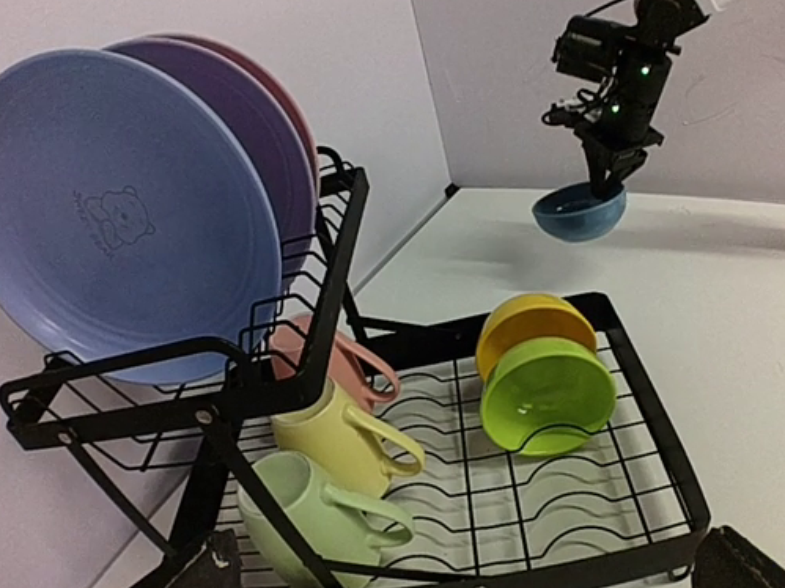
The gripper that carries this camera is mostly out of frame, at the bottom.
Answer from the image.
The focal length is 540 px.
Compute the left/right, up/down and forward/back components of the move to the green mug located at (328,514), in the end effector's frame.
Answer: left: 91 mm, down: 179 mm and forward: 168 mm
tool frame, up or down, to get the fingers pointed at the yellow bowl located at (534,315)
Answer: down
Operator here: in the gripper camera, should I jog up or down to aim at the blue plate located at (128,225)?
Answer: up
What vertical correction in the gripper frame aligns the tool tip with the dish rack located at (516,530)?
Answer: down: 246 mm
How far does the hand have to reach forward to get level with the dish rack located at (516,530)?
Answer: about 214 mm
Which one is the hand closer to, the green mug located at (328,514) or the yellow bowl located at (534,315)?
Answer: the green mug
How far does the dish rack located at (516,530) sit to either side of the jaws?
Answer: right: 38 mm
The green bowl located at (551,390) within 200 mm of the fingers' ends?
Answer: no
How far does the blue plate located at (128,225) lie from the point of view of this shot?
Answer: about 245 mm
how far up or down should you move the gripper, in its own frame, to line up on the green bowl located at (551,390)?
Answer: down: 166 mm
